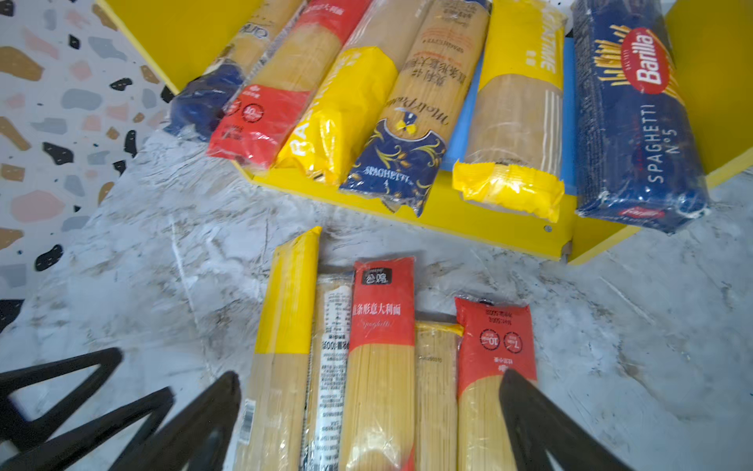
Rebuilding this photo as paper cutout layers, should the dark blue Barilla pack seen at (639, 170) be placed in front of the yellow PASTATIME pack seen at (526, 31)? Answer in JSON. -> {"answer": "yes"}
Is it false that the dark blue Barilla pack seen at (639, 170) is closer to the camera than the yellow PASTATIME pack seen at (526, 31)? Answer in JSON. -> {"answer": "no"}
Which direction, left or right, should a viewer glance to move from the dark blue Barilla pack seen at (639, 170) over to the yellow PASTATIME pack seen at (526, 31) in this picture? Answer in JSON. -> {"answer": "left"}
Pushing the yellow pasta bag seen at (506, 174) from its left side in the image, would it travel toward the middle or the edge of the photo? Answer in JSON. -> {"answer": "the edge"}
Suppose the picture is reflected across a vertical line. Would the dark blue Barilla pack seen at (639, 170) then sit to the right or left of the yellow PASTATIME pack seen at (526, 31)? Answer in JSON. -> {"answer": "left"}
